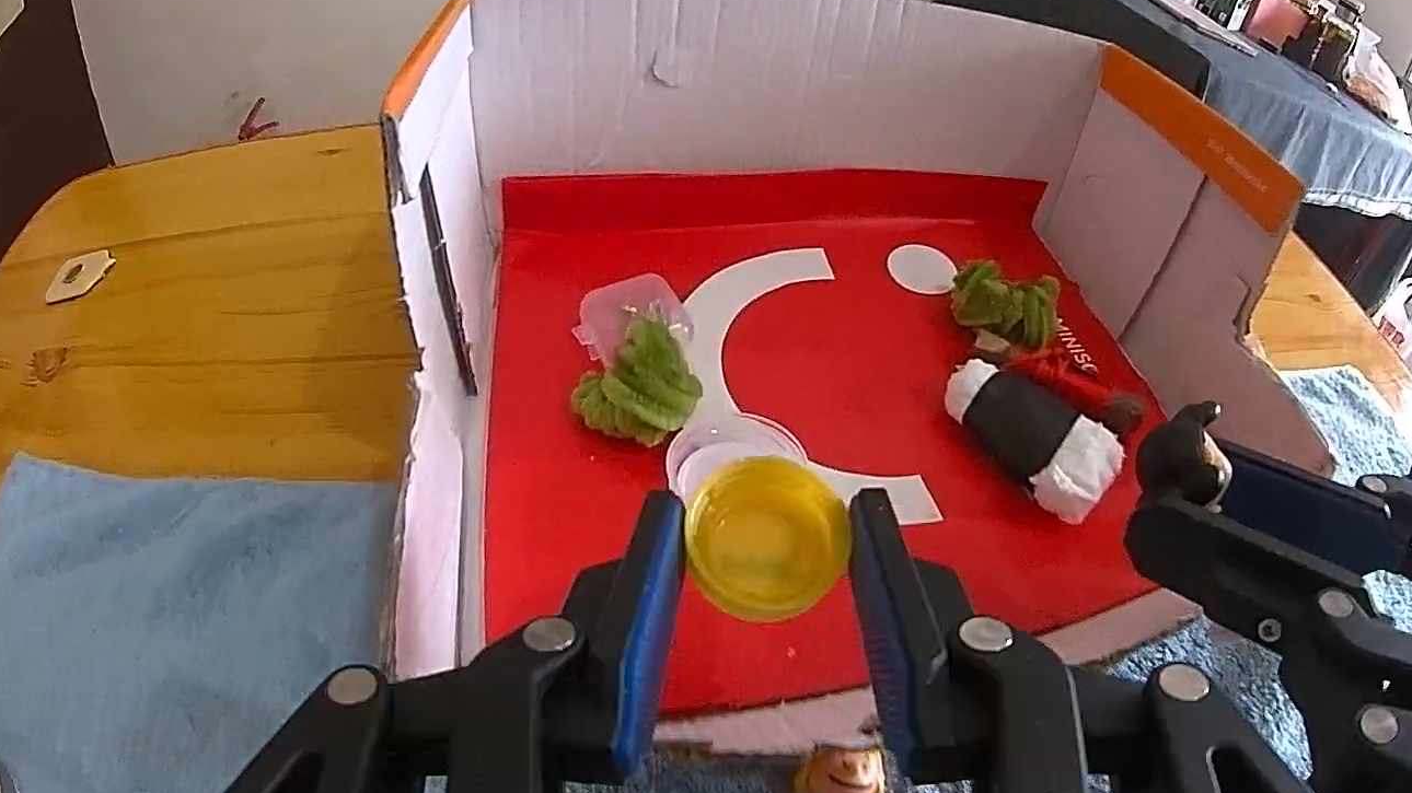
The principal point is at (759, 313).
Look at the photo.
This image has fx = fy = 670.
position of the round yellow cup wrt camera, x forward, y right, z up, units cm?
=> [11.7, 0.0, -3.4]
Give three numbers, x, y, z, in cm: the position of the black-and-white roll relative to the camera, with axes x forward, y right, z up.
=> [19.5, 9.5, -3.7]
